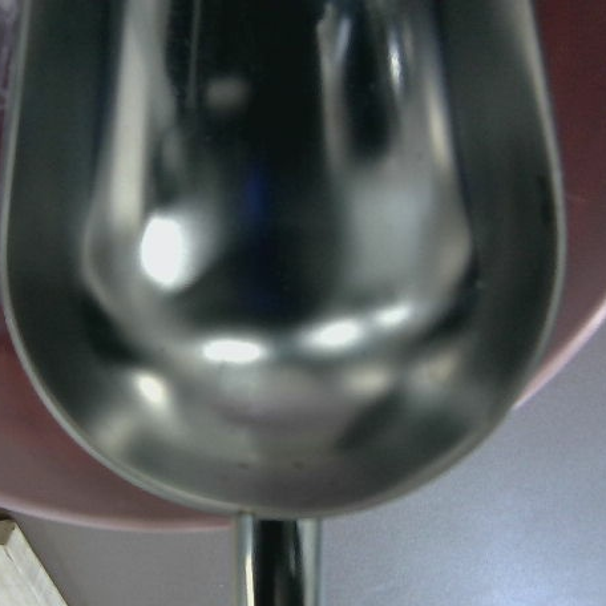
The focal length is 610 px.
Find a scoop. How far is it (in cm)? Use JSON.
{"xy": [283, 238], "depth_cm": 12.3}
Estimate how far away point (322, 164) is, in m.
0.124
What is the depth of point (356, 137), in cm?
12.5
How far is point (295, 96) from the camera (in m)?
0.123
